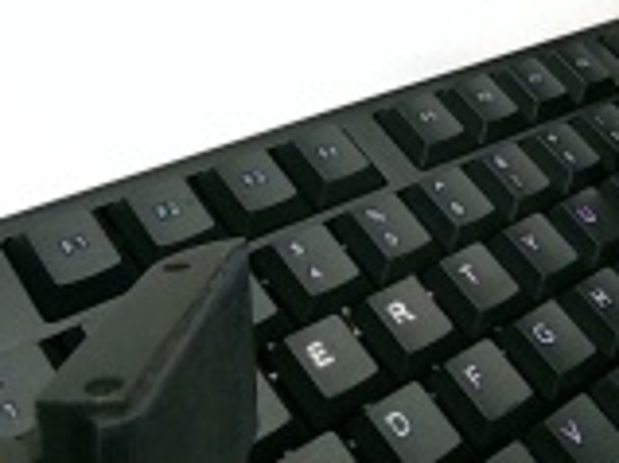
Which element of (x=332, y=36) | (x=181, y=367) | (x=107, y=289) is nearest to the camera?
(x=181, y=367)

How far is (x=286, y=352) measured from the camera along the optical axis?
0.153 meters

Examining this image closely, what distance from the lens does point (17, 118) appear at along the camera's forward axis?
0.206 m

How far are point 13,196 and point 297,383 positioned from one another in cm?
8.1

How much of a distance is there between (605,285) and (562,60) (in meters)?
0.077

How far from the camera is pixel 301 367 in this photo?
0.497ft

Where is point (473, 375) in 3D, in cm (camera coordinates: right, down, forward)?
(3.1, 2.7, 15.6)

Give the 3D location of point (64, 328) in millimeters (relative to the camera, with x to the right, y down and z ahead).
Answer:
(-41, 17, 152)

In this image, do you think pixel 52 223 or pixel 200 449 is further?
pixel 52 223

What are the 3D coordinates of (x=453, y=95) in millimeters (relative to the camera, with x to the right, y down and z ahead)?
(36, -34, 207)

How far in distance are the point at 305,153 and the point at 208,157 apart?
20 millimetres

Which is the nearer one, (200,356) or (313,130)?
(200,356)

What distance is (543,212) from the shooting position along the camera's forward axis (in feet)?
0.634

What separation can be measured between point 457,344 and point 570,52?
105mm

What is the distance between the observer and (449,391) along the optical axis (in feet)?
0.512

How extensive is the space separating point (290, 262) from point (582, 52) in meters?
0.116

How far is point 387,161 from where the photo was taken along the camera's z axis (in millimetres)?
191

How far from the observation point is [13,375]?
5.59 inches

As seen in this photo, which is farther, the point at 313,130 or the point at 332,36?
the point at 332,36

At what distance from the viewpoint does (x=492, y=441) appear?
0.499 feet

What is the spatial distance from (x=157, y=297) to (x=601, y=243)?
0.412 ft

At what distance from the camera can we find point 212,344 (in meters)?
0.089

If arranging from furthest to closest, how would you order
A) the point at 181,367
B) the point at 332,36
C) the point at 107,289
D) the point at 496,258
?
the point at 332,36, the point at 496,258, the point at 107,289, the point at 181,367
